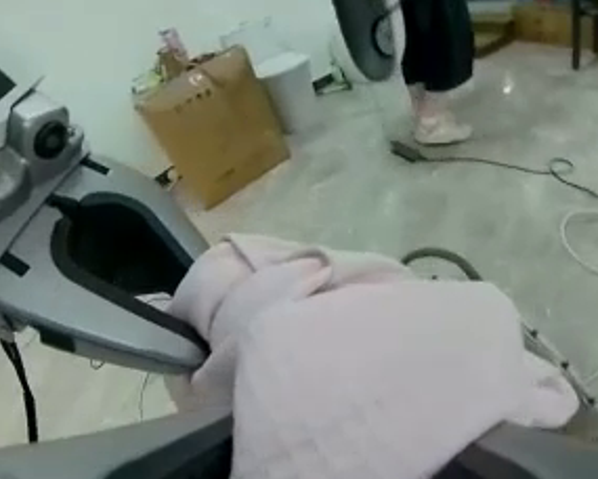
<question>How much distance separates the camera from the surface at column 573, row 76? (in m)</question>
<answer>approx. 1.303 m</answer>
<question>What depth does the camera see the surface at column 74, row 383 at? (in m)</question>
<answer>approx. 1.203 m</answer>
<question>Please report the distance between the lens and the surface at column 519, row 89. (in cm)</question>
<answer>approx. 140.3 cm</answer>
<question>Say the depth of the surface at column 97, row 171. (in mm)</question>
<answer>approx. 154 mm</answer>
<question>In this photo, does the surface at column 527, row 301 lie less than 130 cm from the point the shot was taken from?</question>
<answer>yes</answer>
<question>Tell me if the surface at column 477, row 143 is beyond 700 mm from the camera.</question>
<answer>yes</answer>
